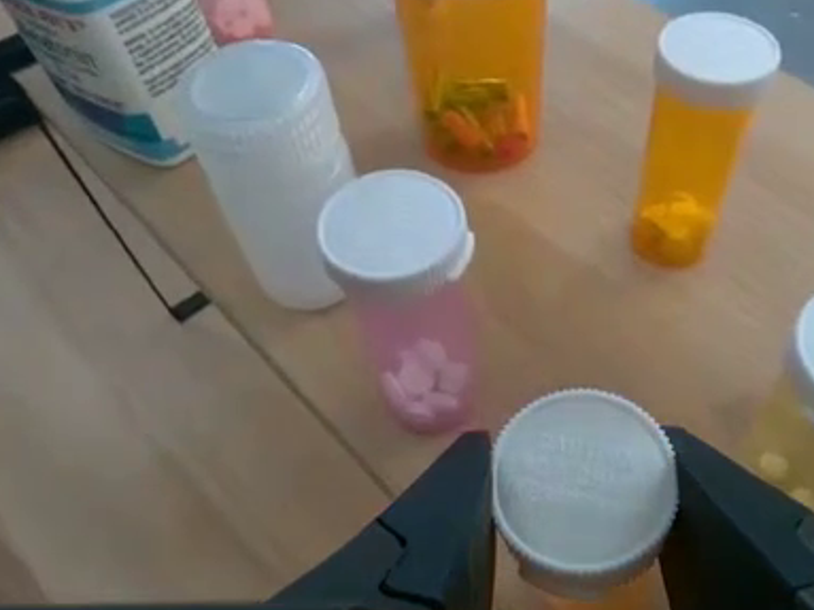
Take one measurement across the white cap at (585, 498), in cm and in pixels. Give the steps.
Real size ≈ 2.8 cm
Endpoints: (585, 390), (585, 589)
Size in the image = 589 − 390 = 199 px
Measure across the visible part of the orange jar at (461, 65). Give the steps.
Real size ≈ 3.8 cm
Endpoints: (407, 65), (543, 65)
Size in the image = 543 − 407 = 136 px
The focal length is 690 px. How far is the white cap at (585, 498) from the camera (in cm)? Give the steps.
Distance from the camera = focal length × real size / size in the image = 690 × 2.8 / 199 = 9.7 cm
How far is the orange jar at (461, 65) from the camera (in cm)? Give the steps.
Distance from the camera = focal length × real size / size in the image = 690 × 3.8 / 136 = 19.3 cm
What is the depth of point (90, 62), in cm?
18.7
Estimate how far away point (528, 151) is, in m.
0.219
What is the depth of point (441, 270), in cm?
11.7
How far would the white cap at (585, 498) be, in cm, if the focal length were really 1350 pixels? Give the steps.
Distance from the camera = focal length × real size / size in the image = 1350 × 2.8 / 199 = 19.0 cm
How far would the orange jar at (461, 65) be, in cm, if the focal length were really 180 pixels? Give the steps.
Distance from the camera = focal length × real size / size in the image = 180 × 3.8 / 136 = 5.0 cm
